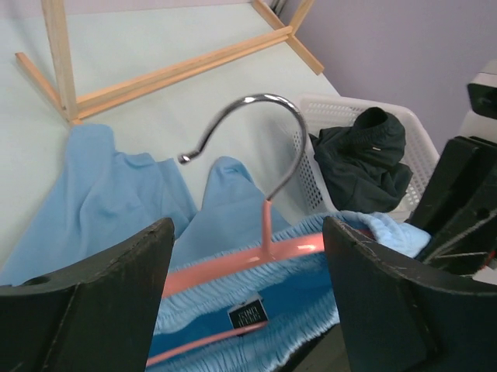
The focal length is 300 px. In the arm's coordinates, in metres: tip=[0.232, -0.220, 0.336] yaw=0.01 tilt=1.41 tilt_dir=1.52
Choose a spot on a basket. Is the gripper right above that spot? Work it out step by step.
Basket: at (311, 166)
Where the gripper would land: (159, 311)
Gap right in the image ≈ 0.206 m
Gap up in the image ≈ 0.230 m
Image right, in the arm's axes = (cos(yaw), sin(yaw)) = (cos(0.01), sin(0.01)) = (1.000, 0.010)
Image up, in the arm's axes = (-sin(yaw), cos(yaw)) = (-0.010, 1.000)
Move = gap right · image right + gap up · image up = 0.206 · (1.000, 0.010) + 0.230 · (-0.010, 1.000) = (0.204, 0.232) m
Goal = tip + move = (0.232, -0.220) + (0.204, 0.232) = (0.436, 0.012) m
Distance to move = √(0.204² + 0.232²) = 0.309 m
Lined up (within 0.02 m)? 0.309 ≥ 0.02, so no
